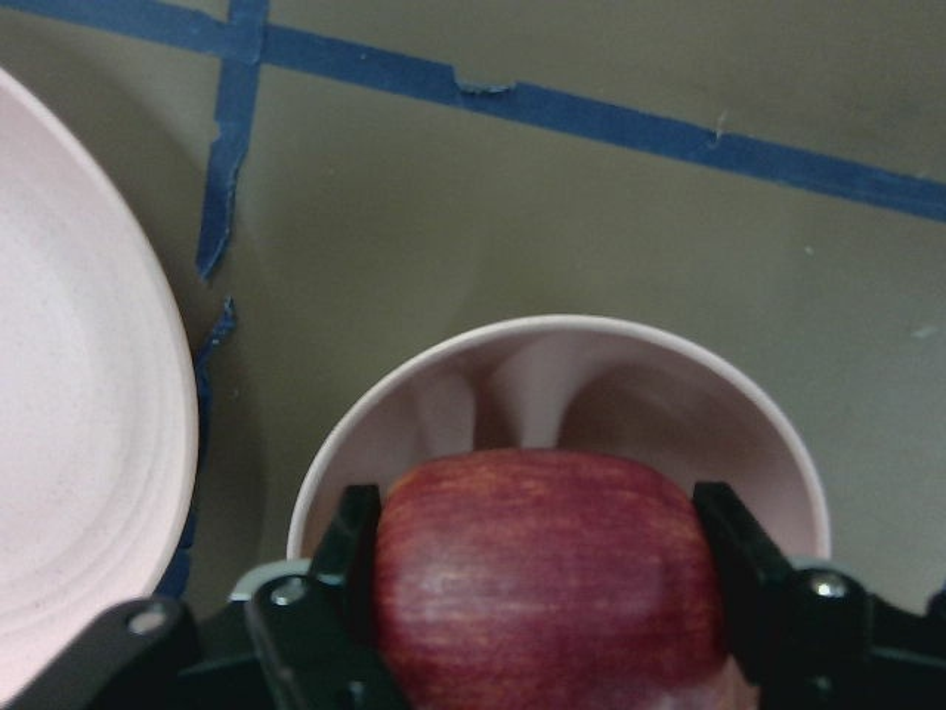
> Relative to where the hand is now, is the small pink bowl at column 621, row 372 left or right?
right
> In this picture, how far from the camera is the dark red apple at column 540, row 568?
~118 millimeters
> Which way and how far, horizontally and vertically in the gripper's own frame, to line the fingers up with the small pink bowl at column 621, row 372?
right: 24 millimeters, then up: 27 millimeters
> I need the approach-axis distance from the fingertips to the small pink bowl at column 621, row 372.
~34 millimeters
